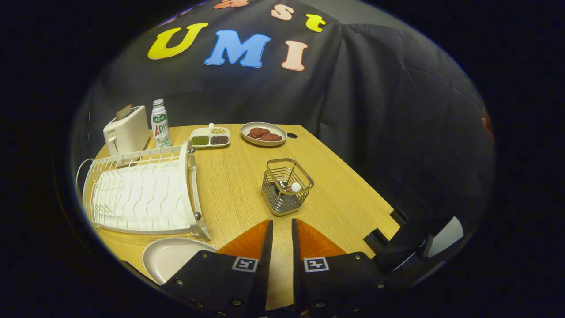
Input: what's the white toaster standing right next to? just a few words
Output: a bottle with a green label
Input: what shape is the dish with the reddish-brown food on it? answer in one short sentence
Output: it's round.
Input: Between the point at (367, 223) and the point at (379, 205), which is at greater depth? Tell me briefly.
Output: It's the point at (379, 205).
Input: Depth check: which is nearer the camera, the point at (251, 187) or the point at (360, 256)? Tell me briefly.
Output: The point at (360, 256) is the nearer one.
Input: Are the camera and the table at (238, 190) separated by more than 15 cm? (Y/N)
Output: Y
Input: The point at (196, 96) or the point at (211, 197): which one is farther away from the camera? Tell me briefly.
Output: The point at (196, 96), it's more distant.
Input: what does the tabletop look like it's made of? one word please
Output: wood
